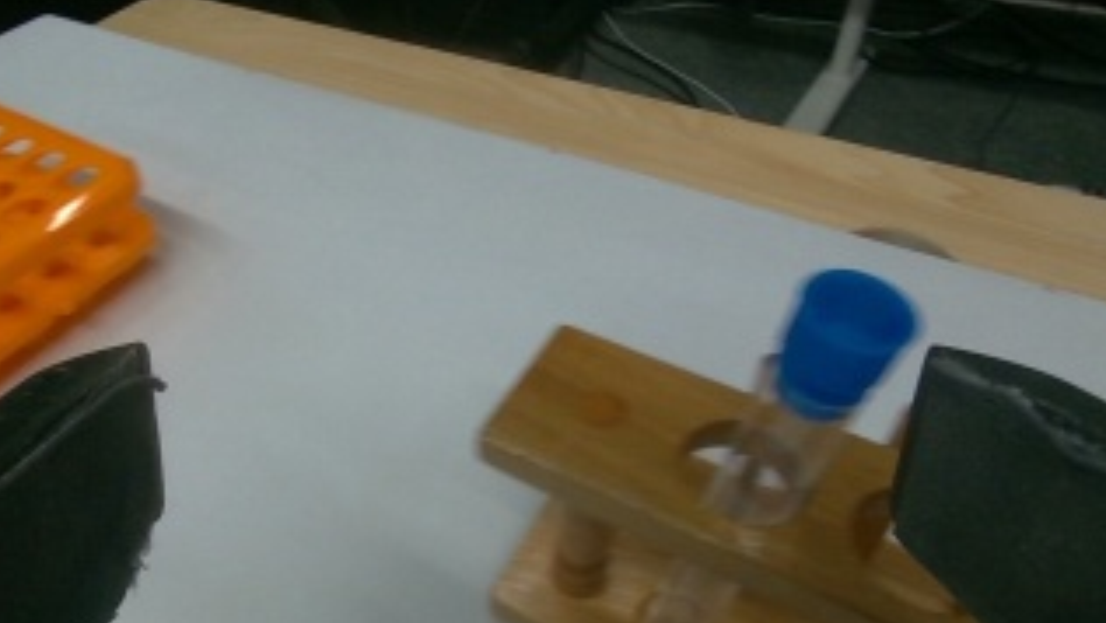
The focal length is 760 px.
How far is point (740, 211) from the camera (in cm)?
31.7
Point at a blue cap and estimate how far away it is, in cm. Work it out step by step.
Location: (852, 323)
Edges: (784, 401), (882, 282)
Size in the image = sqrt((882 - 784)^2 + (401 - 282)^2) = 154 px
Actual size ≈ 2.2 cm
Depth = focal length * actual size / size in the image = 760 * 2.2 / 154 = 10.9 cm
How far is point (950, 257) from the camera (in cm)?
31.7
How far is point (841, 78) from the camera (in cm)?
149.5
